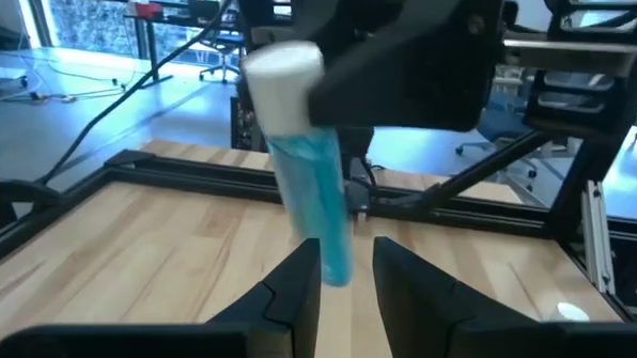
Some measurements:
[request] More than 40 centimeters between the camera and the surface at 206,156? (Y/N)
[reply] Y
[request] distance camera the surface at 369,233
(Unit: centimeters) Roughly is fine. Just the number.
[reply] 50
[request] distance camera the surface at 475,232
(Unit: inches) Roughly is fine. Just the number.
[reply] 21
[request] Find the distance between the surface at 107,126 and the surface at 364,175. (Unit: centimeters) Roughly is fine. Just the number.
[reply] 285
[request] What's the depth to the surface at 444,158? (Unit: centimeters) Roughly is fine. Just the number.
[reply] 282
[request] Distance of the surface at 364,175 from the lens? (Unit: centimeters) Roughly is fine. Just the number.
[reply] 56
